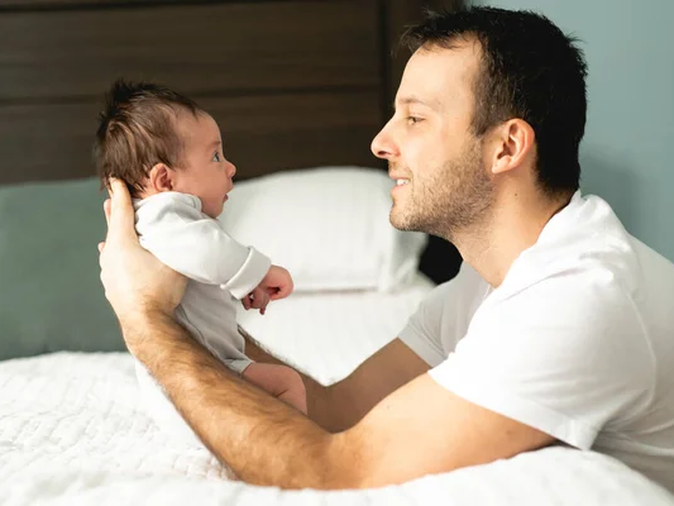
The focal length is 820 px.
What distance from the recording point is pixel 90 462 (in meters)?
1.14

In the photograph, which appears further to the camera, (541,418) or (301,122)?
(301,122)

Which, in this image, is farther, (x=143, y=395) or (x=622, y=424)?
(x=143, y=395)

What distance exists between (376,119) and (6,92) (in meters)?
1.24

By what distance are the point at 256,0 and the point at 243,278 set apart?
5.76ft

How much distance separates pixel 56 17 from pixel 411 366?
6.20 ft

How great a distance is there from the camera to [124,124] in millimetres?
1270

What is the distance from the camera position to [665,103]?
1.79 m

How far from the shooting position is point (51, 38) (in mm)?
2720

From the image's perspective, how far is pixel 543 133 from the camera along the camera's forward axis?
1226 millimetres

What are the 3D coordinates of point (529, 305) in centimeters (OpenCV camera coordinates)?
(23, 6, 98)

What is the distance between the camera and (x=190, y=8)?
2.74 m

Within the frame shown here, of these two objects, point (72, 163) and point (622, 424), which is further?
point (72, 163)

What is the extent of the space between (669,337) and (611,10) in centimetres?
117

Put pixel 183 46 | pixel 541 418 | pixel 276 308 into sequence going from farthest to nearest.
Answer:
1. pixel 183 46
2. pixel 276 308
3. pixel 541 418

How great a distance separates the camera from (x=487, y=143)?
1.24 m

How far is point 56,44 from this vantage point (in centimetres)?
273

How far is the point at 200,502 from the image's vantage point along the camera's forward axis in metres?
0.85

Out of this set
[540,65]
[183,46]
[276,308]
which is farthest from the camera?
[183,46]

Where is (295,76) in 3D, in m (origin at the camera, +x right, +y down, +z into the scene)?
(-0.14, -0.60, 2.78)

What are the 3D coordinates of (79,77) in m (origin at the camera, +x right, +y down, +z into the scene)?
(-0.86, -0.58, 2.75)

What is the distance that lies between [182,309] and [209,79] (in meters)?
1.66

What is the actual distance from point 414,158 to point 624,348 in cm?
48
